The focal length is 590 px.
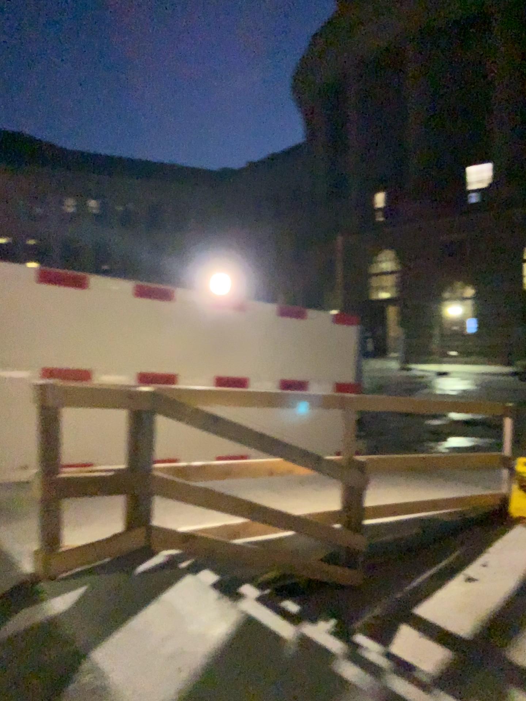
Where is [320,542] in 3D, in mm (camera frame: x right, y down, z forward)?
(467, 1587, 4691)

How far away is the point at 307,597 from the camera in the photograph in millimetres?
4293

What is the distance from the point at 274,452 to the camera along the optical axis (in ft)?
14.0

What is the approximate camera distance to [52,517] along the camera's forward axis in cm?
330

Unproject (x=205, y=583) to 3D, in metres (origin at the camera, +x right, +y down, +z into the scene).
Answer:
(-0.30, 1.28, 3.13)

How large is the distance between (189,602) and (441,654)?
1.87 m

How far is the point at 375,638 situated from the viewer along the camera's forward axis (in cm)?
390

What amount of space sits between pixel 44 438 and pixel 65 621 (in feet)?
3.15

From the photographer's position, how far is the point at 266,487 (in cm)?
448

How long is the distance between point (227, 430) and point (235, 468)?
18.1 inches

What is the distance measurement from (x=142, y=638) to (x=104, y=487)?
1.13 m

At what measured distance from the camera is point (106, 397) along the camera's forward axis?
350cm

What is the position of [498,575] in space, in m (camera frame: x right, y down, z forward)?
(1.93, 1.89, 4.80)

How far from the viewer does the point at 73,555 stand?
137 inches

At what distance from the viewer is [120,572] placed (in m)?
3.25

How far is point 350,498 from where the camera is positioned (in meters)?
4.79
